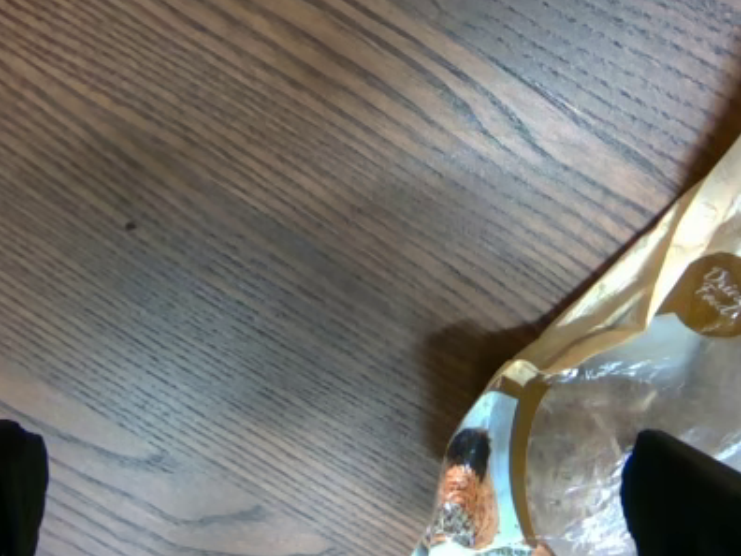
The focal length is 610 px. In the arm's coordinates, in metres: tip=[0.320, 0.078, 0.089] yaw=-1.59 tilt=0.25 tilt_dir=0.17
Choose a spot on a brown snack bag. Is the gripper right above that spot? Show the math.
Brown snack bag: at (740, 343)
Where the gripper would land: (341, 284)
Gap right in the image ≈ 0.106 m
Gap up in the image ≈ -0.006 m
Image right, in the arm's axes = (cos(yaw), sin(yaw)) = (cos(-1.59), sin(-1.59)) = (-0.019, -1.000)
Image up, in the arm's axes = (-sin(yaw), cos(yaw)) = (1.000, -0.019)
Move = gap right * image right + gap up * image up = 0.106 * (-0.019, -1.000) + (-0.006) * (1.000, -0.019) = (-0.008, -0.106) m
Goal = tip + move = (0.320, 0.078) + (-0.008, -0.106) = (0.312, -0.028) m
Distance to move = sqrt((-0.008)^2 + (-0.106)^2) = 0.106 m
Lined up (within 0.02 m)? 0.106 >= 0.02, so no
